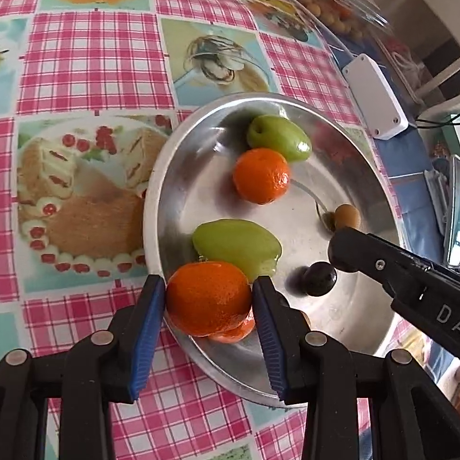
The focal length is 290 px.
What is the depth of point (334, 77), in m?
0.340
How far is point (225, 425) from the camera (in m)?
0.157
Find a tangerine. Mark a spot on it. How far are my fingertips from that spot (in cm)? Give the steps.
Where the fingertips would meet: at (205, 282), depth ≈ 13.1 cm
Tangerine: at (207, 298), depth ≈ 11.2 cm
Forward = object depth − fingertip depth = 11.2 − 13.1 = -1.9 cm
Right of the fingertips ≈ 0.1 cm
Down from the fingertips ≈ 0.2 cm
Straight-line distance = √(forward² + right² + down²) = √((-1.9)² + 0.1² + 0.2²) = 1.9 cm
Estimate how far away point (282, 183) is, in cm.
19.8
